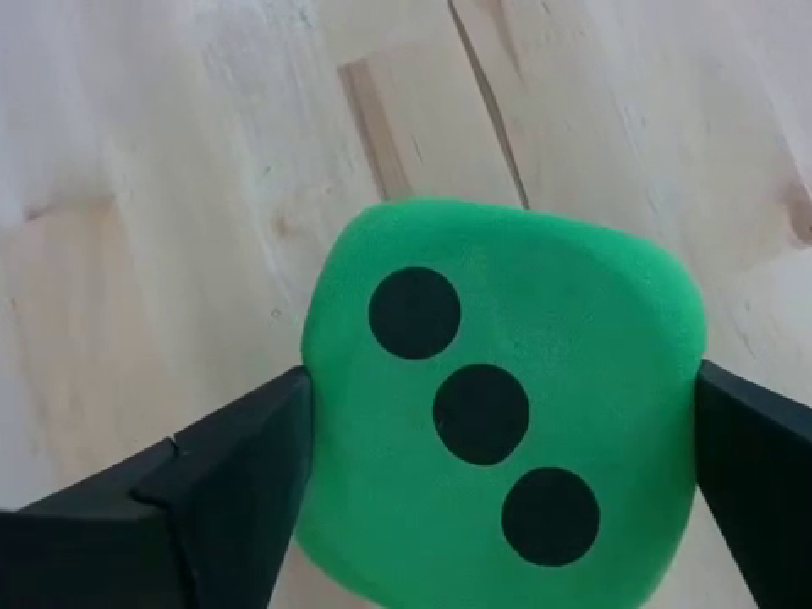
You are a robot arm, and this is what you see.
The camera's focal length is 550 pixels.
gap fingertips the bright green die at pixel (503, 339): 1.6 cm
